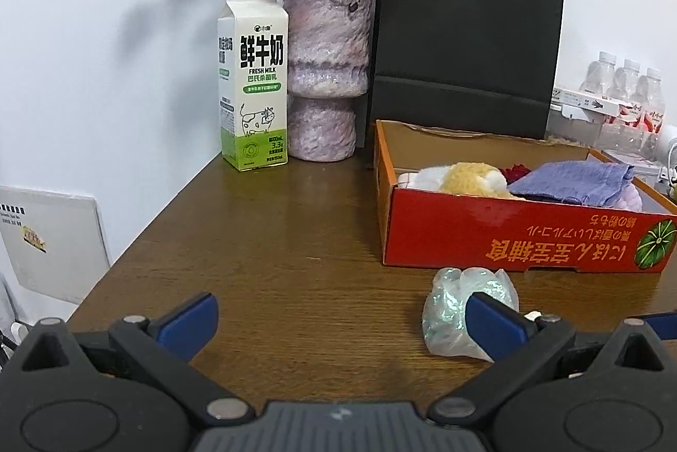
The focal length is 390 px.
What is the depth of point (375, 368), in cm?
21.9
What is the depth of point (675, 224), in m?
0.289
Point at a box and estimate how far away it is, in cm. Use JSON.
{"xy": [426, 229], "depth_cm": 30.0}
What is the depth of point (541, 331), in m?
0.087
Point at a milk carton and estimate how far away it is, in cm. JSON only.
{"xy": [253, 20], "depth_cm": 42.2}
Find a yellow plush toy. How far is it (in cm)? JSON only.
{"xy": [464, 178], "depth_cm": 30.6}
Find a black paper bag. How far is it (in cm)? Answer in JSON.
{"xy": [467, 23], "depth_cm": 45.6}
